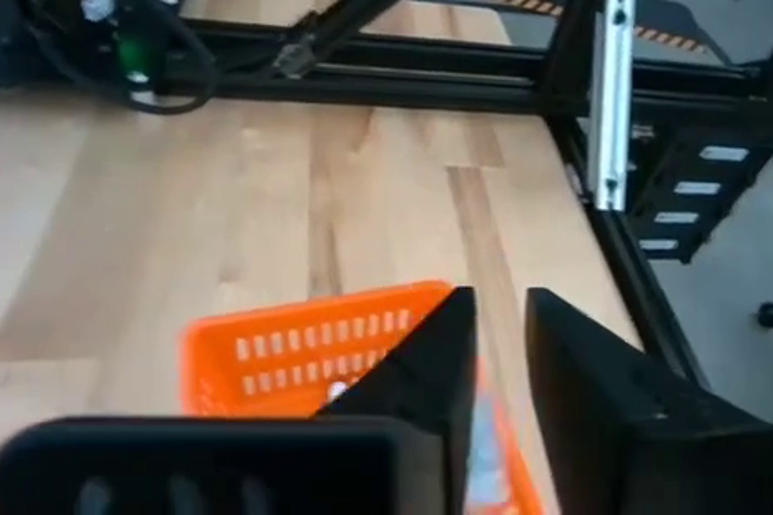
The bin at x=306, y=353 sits 15.1 cm from the gripper's fingertips.
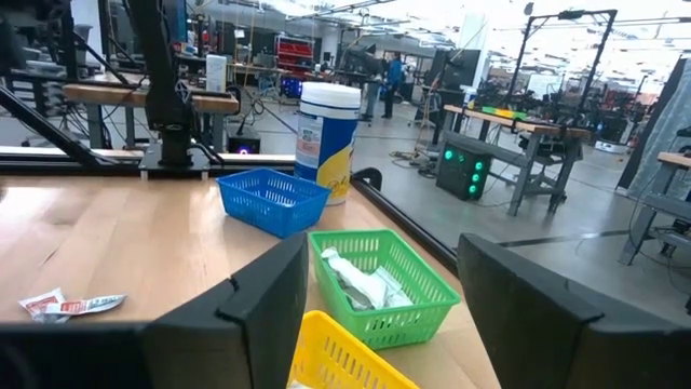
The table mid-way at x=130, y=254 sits 43.2 cm from the gripper's fingertips.
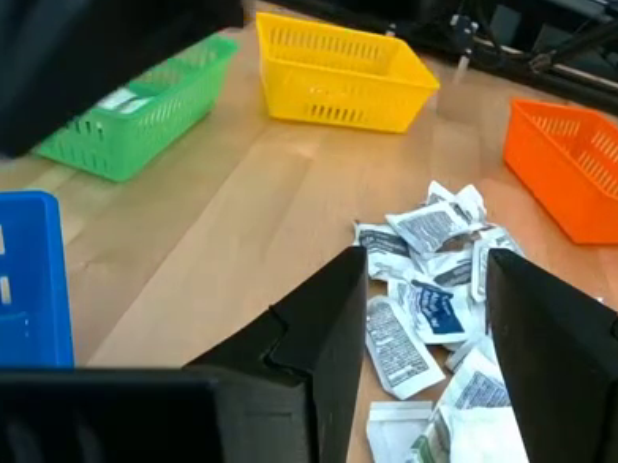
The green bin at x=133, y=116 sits 23.3 cm from the gripper's fingertips.
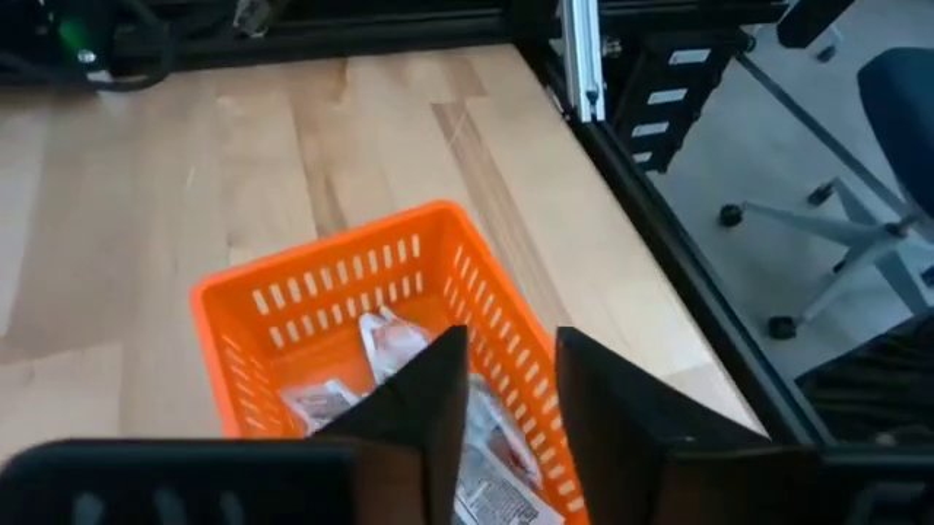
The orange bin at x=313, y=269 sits 11.5 cm from the gripper's fingertips.
